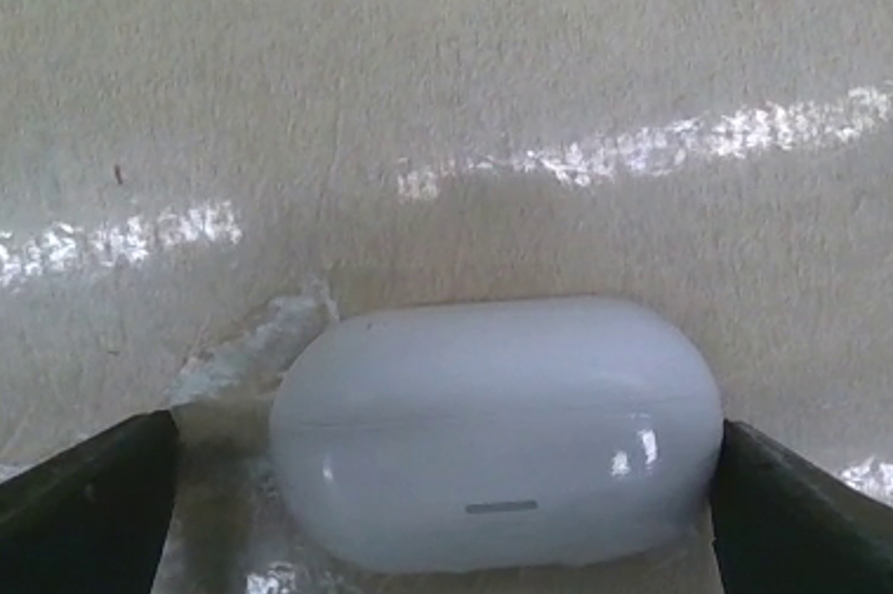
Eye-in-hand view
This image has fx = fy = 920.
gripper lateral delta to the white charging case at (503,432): 1.0 cm to the right
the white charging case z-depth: 12.7 cm
